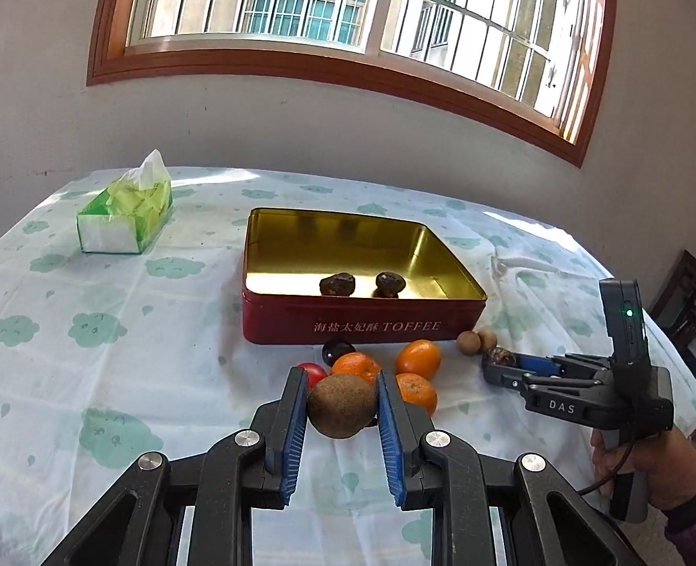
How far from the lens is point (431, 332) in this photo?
0.303m

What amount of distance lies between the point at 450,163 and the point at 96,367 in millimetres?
895

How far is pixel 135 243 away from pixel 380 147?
644mm

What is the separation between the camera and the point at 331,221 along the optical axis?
1.338ft

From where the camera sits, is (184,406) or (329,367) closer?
(184,406)

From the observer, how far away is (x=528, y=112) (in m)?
0.854

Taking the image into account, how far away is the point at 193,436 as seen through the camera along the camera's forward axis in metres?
0.177

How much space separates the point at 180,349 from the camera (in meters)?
0.235

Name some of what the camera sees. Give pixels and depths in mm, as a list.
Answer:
- red toffee tin (366,324): 276 mm
- brown kiwi (340,406): 105 mm
- green tissue pack (126,217): 302 mm

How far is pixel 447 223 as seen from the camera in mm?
613

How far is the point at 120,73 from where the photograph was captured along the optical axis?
0.531 m

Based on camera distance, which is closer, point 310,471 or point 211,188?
point 310,471

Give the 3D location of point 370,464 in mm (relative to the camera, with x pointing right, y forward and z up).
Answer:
(16, 191, -121)

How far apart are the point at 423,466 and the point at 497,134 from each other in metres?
0.956

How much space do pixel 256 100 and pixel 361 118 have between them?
10.43 inches

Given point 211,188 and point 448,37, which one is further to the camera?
point 448,37

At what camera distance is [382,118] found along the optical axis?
73.8 centimetres

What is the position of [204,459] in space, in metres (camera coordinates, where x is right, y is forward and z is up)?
(-0.036, 0.067, -0.045)
